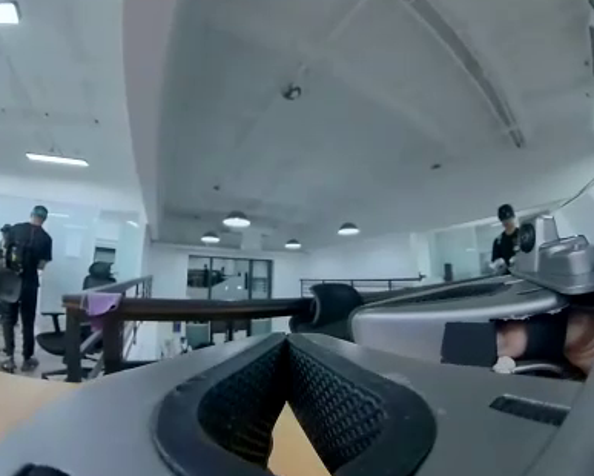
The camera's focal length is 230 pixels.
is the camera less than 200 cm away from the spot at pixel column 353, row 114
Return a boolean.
False
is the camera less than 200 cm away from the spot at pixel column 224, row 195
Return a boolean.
False
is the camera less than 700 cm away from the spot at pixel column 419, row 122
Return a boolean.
True
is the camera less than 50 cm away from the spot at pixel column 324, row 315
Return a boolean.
False
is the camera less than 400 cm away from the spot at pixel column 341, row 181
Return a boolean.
False
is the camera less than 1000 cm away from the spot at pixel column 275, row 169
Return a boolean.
True
